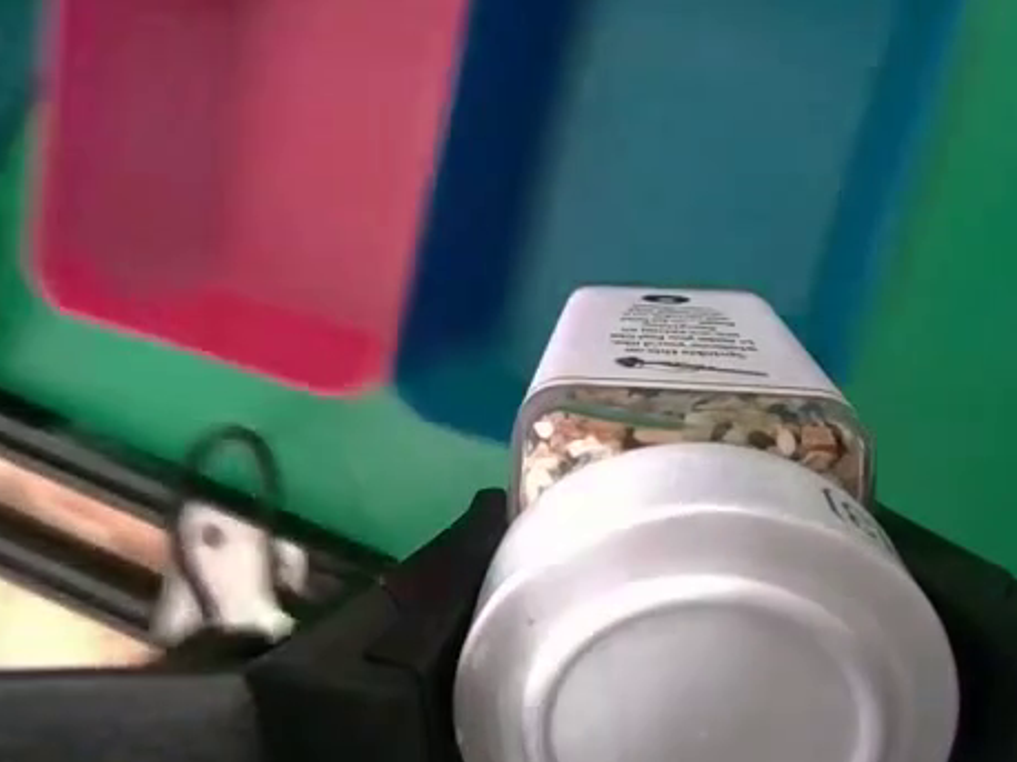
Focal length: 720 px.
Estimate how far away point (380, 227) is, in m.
0.275
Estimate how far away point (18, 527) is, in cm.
31.9
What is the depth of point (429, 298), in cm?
23.6
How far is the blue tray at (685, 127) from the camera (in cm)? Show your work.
True size ≈ 15.5 cm
Edges: (431, 217), (891, 217)
Apparent size = 891 - 431 = 460 px
Distance = focal length · true size / apparent size = 720 · 15.5 / 460 = 24.3 cm
